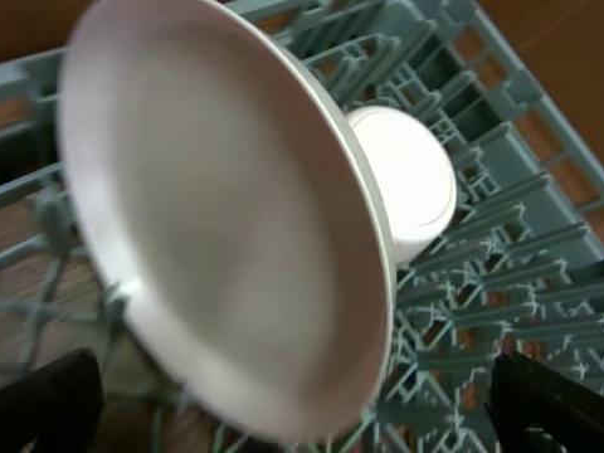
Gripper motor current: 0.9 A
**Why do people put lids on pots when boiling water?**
A lid traps heat, so the water boils faster and uses less energy.

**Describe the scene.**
A pale, shallow dish stands tilted in a grey-green plastic rack with many prongs. A white, rounded object sits behind it, and a brown surface shows through the gaps. Dark gripper fingers are visible at the lower left and right edges.

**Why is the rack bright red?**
It isn't; the rack is grey-green.

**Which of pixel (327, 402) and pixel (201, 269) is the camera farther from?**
Pixel (201, 269).

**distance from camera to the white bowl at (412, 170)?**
267 mm.

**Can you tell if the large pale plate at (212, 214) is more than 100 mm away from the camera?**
Yes.

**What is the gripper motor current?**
0.9 A

